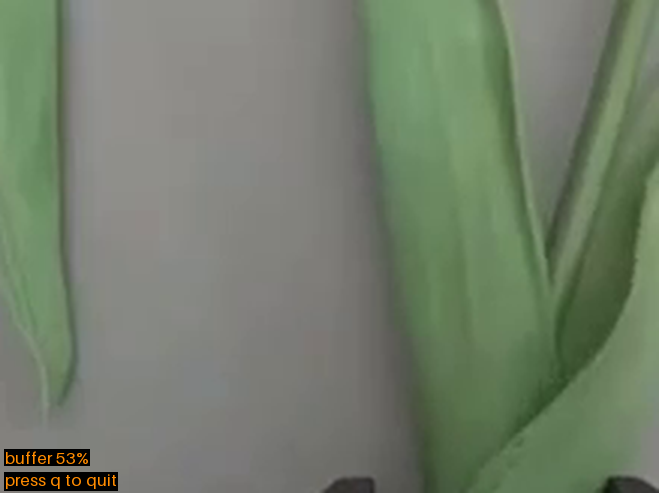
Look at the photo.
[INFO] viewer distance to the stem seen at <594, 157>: 11.5 cm
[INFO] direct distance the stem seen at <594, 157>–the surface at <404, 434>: 4.0 cm
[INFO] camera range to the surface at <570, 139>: 12.1 cm
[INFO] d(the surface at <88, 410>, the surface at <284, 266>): 3.0 cm
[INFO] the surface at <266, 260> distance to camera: 12.2 cm
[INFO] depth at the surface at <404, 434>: 11.4 cm
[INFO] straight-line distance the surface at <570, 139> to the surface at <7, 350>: 7.5 cm
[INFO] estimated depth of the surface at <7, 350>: 12.4 cm
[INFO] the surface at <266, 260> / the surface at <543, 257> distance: 3.4 cm
